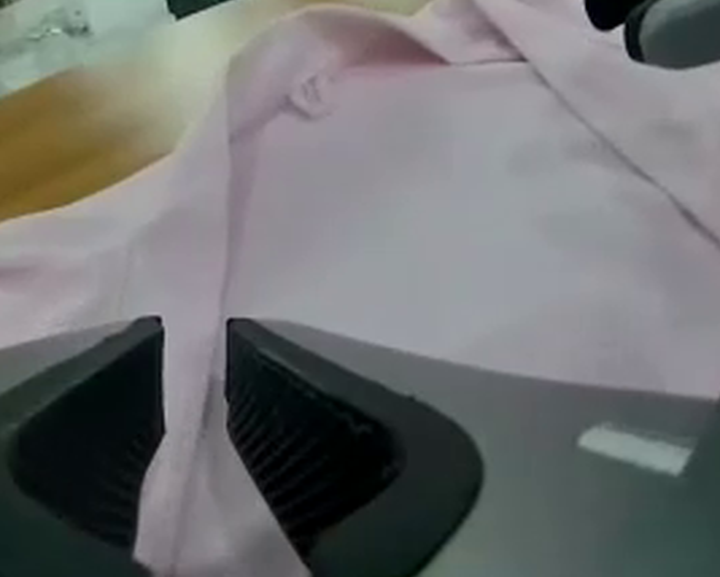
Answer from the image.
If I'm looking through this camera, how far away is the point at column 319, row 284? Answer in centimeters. 16.6cm or so.
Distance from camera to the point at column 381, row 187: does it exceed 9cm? yes
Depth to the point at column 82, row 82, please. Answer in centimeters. I'd estimate 23.7cm.
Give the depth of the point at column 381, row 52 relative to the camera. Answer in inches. It's 10.0in away.
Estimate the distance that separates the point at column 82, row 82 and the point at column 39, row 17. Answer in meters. About 4.626m.
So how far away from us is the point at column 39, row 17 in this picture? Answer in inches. About 105.0in from the camera.
